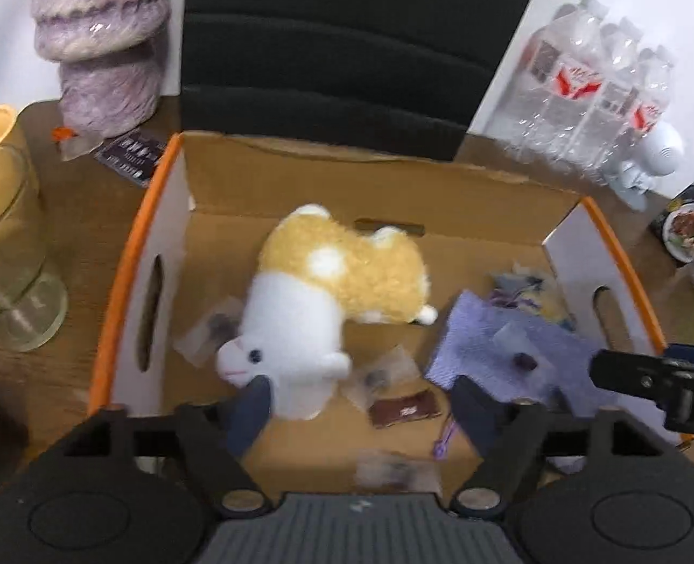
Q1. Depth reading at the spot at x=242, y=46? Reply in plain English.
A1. The photo places the spot at x=242, y=46 at a depth of 26.6 cm.

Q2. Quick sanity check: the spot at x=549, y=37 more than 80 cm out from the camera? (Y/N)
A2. N

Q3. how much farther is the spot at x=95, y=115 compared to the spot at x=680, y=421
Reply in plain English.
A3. The depth of the spot at x=95, y=115 exceeds that of the spot at x=680, y=421 by 19.7 cm.

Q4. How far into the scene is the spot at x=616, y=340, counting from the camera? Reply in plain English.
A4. The range from the camera to the spot at x=616, y=340 is 26.0 cm.

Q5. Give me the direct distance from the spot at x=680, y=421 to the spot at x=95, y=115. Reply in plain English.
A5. The 3D distance between the spot at x=680, y=421 and the spot at x=95, y=115 comes to 45.7 cm.

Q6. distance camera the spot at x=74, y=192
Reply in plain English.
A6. Measured from the camera, the spot at x=74, y=192 is 28.1 cm away.

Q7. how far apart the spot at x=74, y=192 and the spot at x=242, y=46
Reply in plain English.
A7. The spot at x=242, y=46 lies at a distance from the spot at x=74, y=192 of about 18.5 cm.

